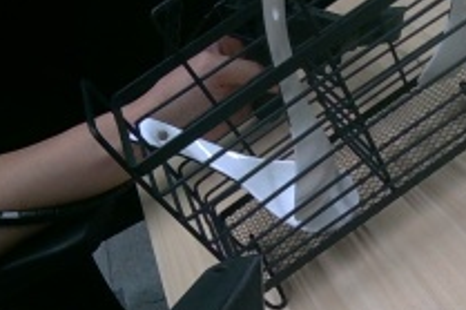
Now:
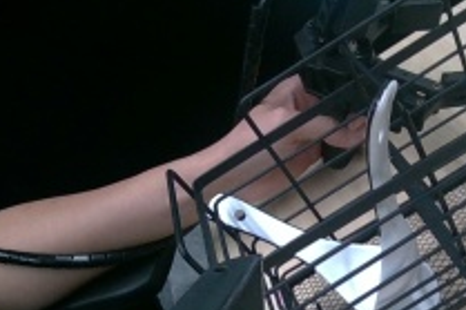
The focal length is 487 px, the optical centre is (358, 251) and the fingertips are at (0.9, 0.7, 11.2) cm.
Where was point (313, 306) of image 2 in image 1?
[242, 227]
